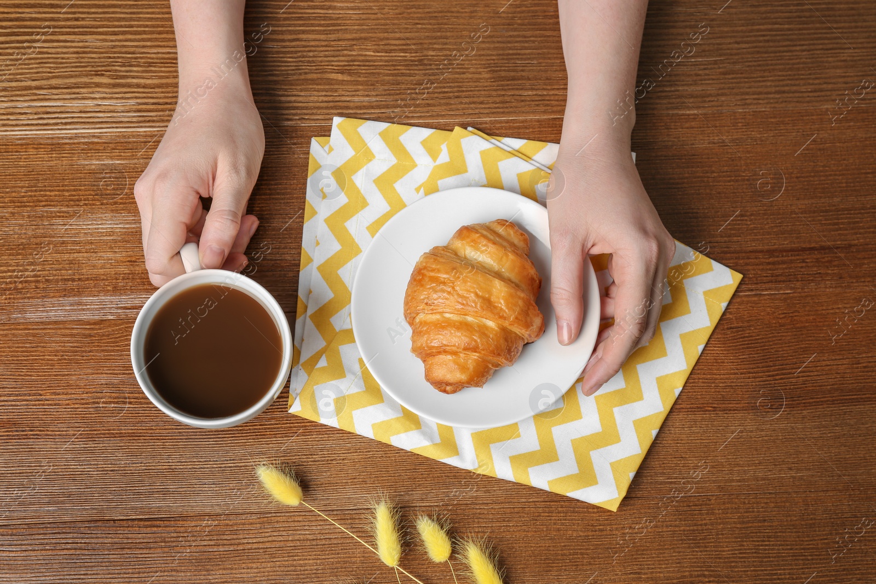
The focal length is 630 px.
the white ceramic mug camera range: 36.3cm
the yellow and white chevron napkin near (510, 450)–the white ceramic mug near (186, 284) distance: 23.5cm
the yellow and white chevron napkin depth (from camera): 42.9cm
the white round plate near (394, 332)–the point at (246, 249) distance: 12.5cm
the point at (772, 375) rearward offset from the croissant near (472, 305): 6.1cm
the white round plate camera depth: 41.5cm
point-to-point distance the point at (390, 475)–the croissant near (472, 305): 14.2cm
